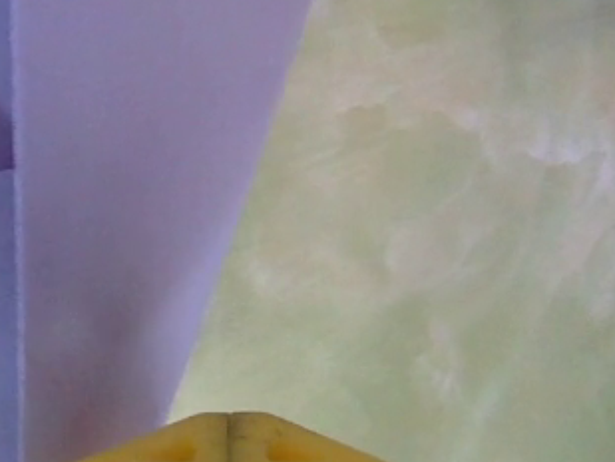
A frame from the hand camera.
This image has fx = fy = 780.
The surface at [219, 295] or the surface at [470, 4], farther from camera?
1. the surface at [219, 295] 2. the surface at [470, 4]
2. the surface at [470, 4]
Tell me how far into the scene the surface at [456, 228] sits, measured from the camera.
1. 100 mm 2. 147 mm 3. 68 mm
2. 147 mm
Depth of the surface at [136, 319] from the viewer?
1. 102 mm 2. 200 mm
1. 102 mm
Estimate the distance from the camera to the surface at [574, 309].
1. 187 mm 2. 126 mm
1. 187 mm
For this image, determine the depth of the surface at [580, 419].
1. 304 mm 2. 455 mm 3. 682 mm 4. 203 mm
4. 203 mm
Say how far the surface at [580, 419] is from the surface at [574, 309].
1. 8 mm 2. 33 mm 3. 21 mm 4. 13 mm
2. 33 mm
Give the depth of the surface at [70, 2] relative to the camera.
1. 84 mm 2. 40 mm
1. 84 mm
